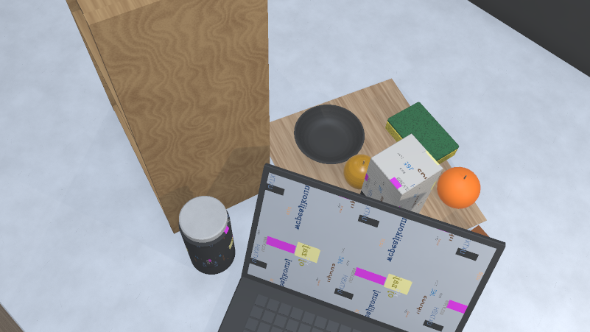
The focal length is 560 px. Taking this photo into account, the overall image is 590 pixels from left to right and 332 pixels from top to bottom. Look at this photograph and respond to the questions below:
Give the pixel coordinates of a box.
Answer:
(402, 174)

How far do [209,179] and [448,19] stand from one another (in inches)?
25.48

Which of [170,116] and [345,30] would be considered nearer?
[170,116]

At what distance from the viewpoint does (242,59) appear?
64.0 centimetres

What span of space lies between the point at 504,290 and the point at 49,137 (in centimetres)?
81.2

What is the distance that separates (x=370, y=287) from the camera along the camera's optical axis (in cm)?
80.6

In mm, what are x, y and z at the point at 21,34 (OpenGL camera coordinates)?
(-535, 257, -1105)

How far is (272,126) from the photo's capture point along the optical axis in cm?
101.7

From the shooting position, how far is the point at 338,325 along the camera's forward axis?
0.832 metres

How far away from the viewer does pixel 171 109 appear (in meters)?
0.648

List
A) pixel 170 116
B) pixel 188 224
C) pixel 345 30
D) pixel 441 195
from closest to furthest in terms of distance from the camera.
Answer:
1. pixel 170 116
2. pixel 188 224
3. pixel 441 195
4. pixel 345 30

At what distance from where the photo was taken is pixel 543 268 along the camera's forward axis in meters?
0.900

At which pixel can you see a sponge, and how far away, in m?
(423,131), 0.986 m

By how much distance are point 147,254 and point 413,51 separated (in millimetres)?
640

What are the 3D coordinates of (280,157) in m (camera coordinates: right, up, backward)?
(-0.026, 0.016, -0.986)

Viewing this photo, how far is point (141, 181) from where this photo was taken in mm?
955

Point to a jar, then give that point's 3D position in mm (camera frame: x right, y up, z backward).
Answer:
[207,234], at (-118, -92, -755)

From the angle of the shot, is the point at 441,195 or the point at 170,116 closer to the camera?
the point at 170,116

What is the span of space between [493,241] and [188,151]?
0.413 meters

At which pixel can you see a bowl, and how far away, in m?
(329, 134), 1.008 m

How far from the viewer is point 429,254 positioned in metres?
0.753
